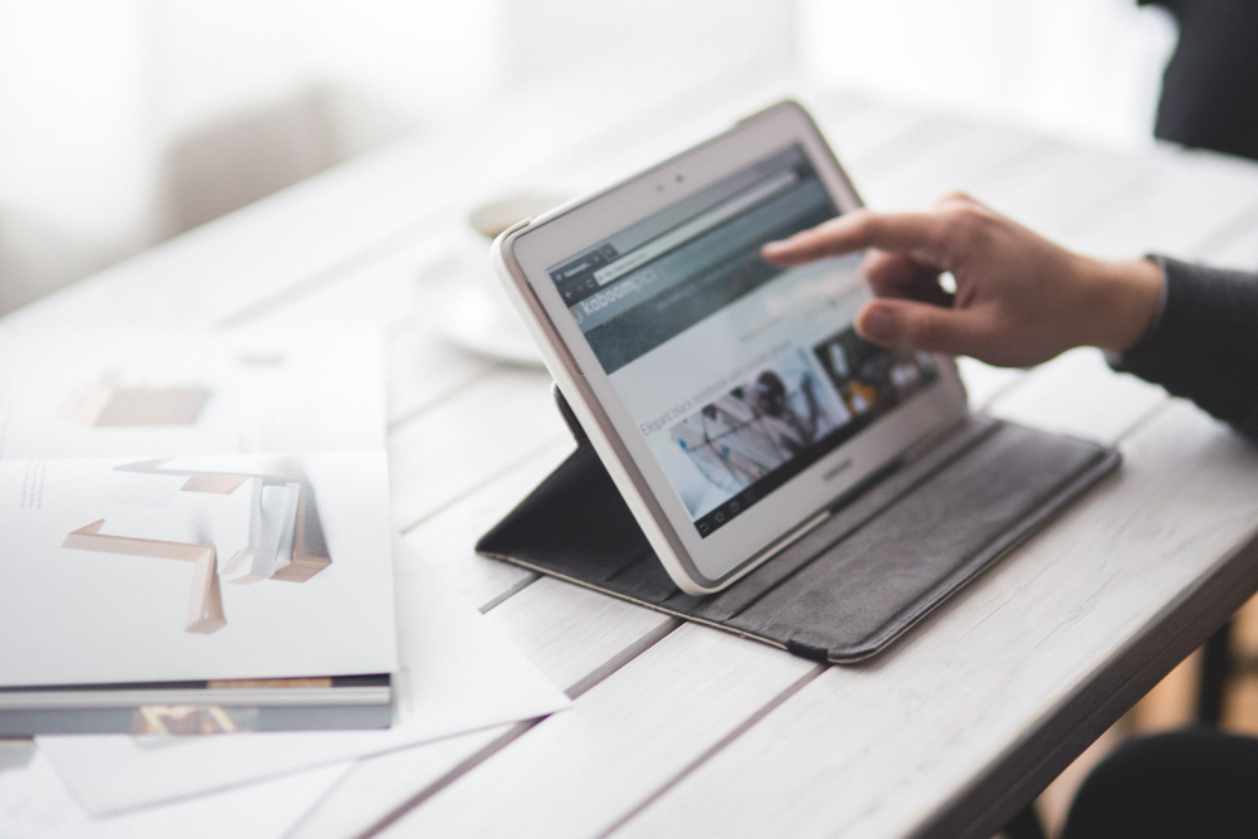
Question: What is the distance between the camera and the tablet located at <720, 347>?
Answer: About 0.768 m.

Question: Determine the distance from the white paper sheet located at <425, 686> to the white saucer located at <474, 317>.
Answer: That's roughly 0.300 m.

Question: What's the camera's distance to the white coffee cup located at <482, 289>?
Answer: The camera is 0.947 m from the white coffee cup located at <482, 289>.

